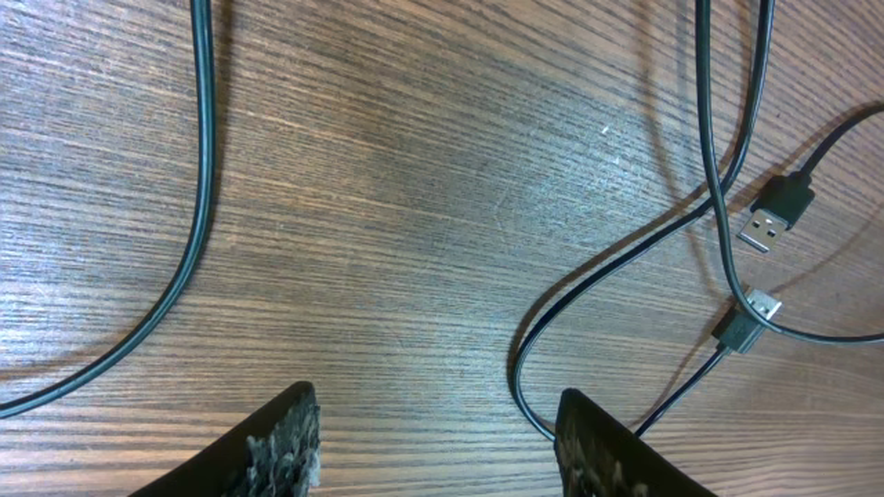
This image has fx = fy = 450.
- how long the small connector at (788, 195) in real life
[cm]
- About 3.2 cm, I think.
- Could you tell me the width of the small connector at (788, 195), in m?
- Around 0.016 m, I'd say.
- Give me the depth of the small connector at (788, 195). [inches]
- I'd estimate 6.7 in.
